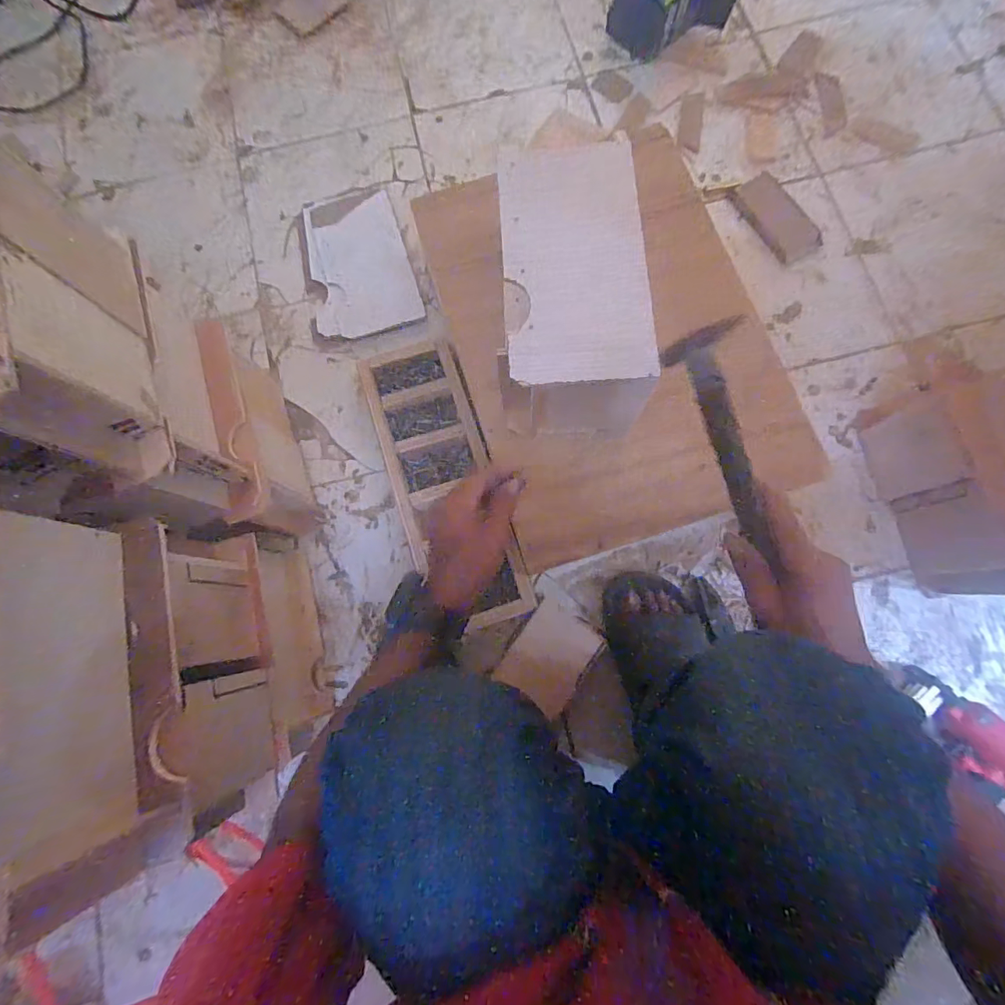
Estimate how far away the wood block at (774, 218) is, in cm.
72.4
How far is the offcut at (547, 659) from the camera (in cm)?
58.2
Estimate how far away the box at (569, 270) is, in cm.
48.5
